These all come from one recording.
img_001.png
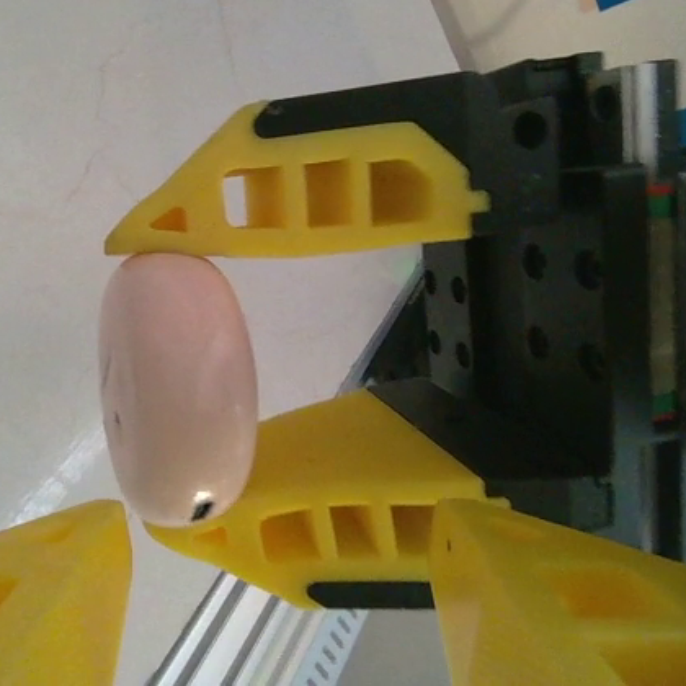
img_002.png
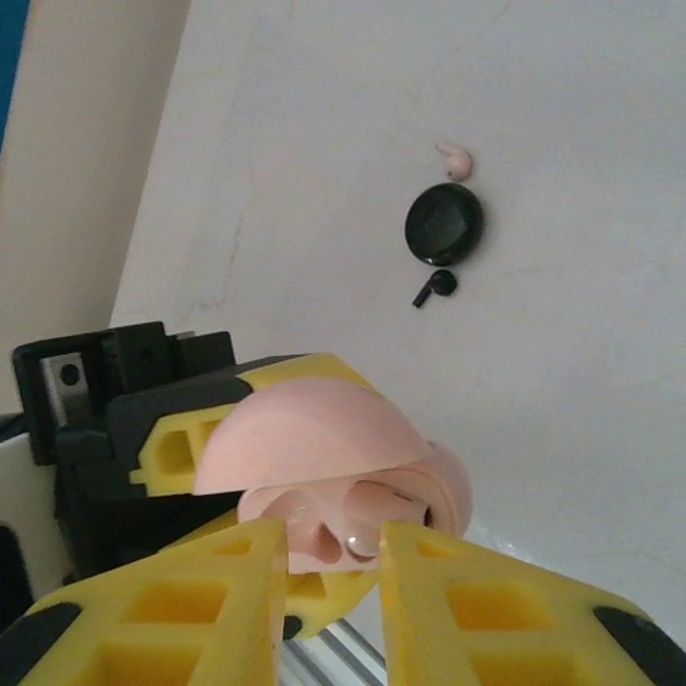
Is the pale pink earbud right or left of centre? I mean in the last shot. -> right
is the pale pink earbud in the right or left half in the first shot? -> left
